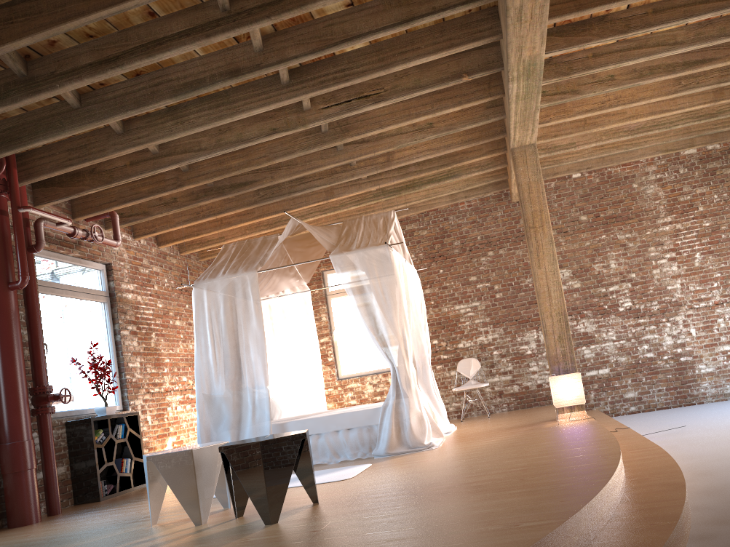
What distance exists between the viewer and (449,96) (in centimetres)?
665

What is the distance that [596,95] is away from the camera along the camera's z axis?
294 inches

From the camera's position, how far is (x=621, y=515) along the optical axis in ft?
10.3

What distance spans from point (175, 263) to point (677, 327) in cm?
738

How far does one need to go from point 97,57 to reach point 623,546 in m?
4.64

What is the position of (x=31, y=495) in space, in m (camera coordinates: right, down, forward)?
(-2.88, 1.93, 5.57)

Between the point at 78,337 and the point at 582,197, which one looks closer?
the point at 78,337

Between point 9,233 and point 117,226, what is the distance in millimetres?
1618

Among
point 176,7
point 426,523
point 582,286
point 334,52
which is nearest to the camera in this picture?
point 426,523

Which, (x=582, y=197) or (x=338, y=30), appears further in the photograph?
(x=582, y=197)

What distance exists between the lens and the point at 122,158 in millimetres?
6739

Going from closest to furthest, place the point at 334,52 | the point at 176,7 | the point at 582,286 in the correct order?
the point at 176,7 < the point at 334,52 < the point at 582,286

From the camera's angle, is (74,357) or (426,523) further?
(74,357)

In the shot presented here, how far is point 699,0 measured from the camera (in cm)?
563

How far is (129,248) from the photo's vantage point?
8.46 m

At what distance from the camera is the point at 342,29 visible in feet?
16.7

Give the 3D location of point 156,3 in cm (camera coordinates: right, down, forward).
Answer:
(-142, -183, 462)

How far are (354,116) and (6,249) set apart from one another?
3.53m

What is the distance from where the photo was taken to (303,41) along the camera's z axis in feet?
16.9

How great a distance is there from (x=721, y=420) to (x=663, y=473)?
12.0 ft

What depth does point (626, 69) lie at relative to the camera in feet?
22.5

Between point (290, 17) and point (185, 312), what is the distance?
19.2ft

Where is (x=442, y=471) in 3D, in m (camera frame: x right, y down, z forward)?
(0.58, 1.45, 4.59)
